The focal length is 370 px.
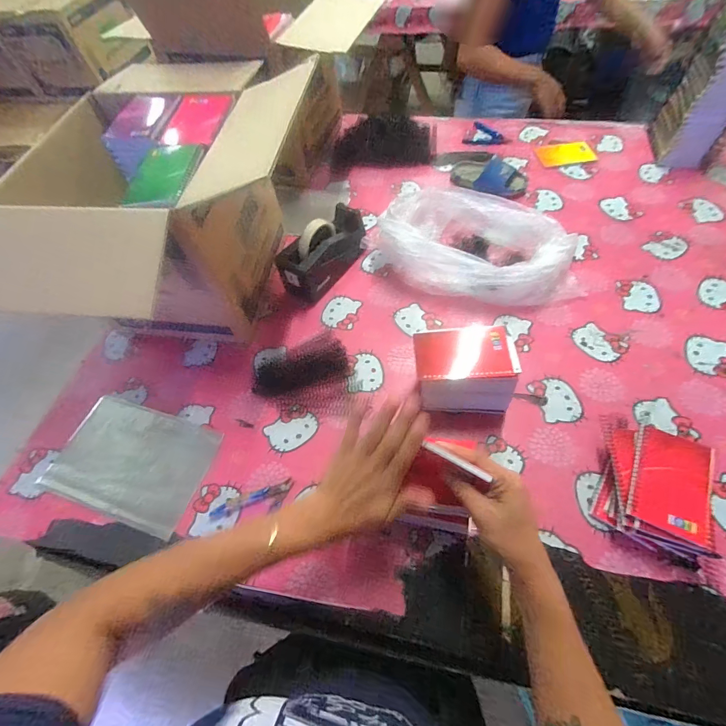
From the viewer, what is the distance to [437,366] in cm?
53.0

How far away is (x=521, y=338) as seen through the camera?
2.206ft

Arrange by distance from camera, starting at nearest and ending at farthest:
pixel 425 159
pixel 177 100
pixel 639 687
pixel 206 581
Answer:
1. pixel 206 581
2. pixel 639 687
3. pixel 177 100
4. pixel 425 159

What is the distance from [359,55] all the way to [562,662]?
2840 mm

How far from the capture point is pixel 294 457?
595 mm

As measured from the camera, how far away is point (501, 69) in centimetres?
115.7

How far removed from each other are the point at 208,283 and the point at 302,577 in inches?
17.50

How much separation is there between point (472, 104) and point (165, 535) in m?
1.536

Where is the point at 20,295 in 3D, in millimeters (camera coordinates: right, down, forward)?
(-500, -98, 547)

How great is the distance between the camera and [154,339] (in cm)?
73.0

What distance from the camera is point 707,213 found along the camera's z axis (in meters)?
0.798

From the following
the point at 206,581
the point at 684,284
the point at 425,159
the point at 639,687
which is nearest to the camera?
the point at 206,581

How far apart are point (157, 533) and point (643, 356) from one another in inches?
32.45

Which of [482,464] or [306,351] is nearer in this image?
[482,464]

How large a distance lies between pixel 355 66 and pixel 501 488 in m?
2.724

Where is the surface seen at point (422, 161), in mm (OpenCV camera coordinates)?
(160, -543, 1009)

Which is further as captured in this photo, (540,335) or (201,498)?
(540,335)

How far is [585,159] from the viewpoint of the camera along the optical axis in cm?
95.1

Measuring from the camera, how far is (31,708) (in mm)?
225

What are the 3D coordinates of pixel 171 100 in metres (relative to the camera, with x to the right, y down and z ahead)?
(-0.327, -0.449, 0.640)

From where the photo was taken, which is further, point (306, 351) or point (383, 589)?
point (306, 351)

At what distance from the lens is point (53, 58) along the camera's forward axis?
1860 millimetres

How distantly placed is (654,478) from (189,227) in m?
0.697
